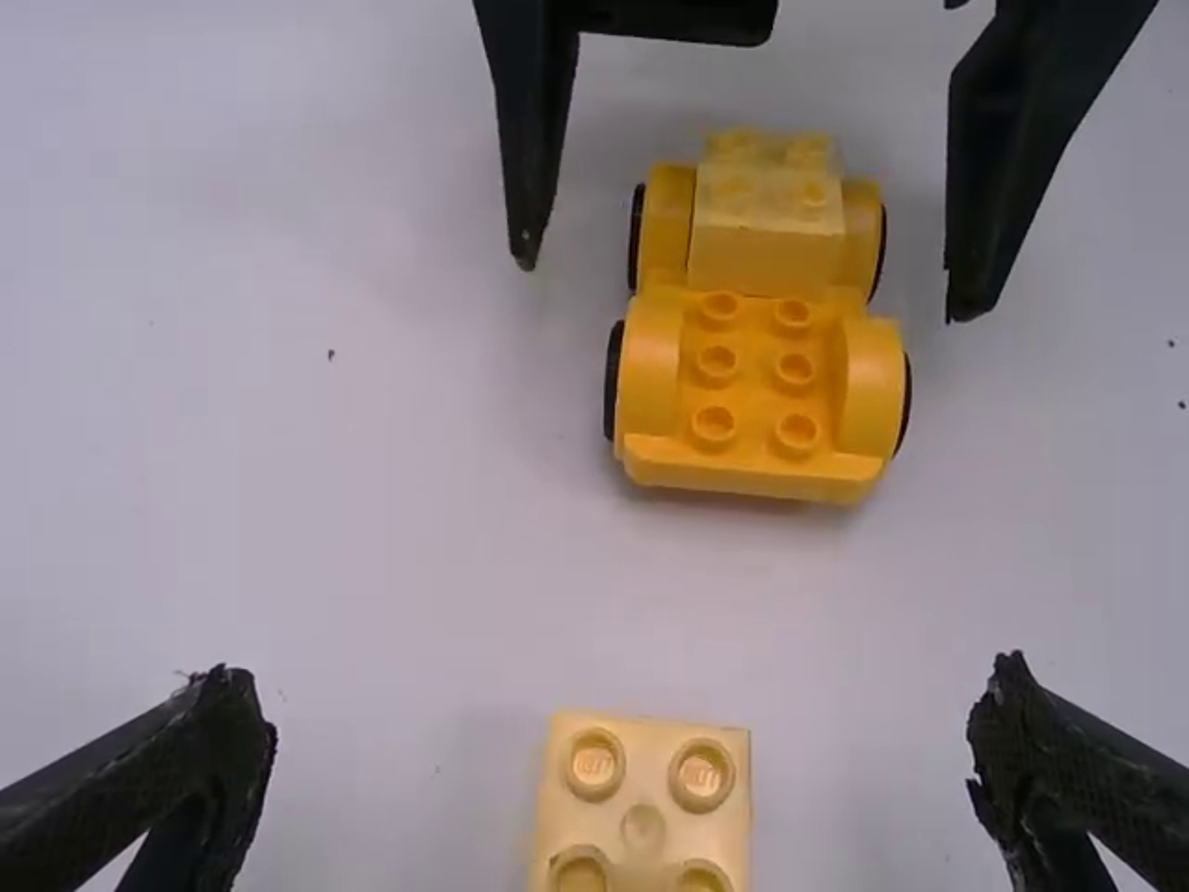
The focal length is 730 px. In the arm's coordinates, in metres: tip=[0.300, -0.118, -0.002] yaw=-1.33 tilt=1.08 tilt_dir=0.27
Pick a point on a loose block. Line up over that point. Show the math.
Loose block: at (645, 809)
Where the gripper would land: (622, 754)
Offset right in the image ~ 0.003 m
Offset up in the image ~ -0.008 m
Image right, in the arm's axes = (cos(yaw), sin(yaw)) = (cos(-1.33), sin(-1.33)) = (0.238, -0.971)
Image up, in the arm's axes = (-sin(yaw), cos(yaw)) = (0.971, 0.238)
Move = offset right * image right + offset up * image up = 0.003 * (0.238, -0.971) + (-0.008) * (0.971, 0.238) = (-0.007, -0.005) m
Target = tip + move = (0.300, -0.118) + (-0.007, -0.005) = (0.293, -0.123) m
Distance to move = sqrt((-0.007)**2 + (-0.005)**2) = 0.009 m
Lined up before moving (within 0.02 m)? 0.009 < 0.02, so yes
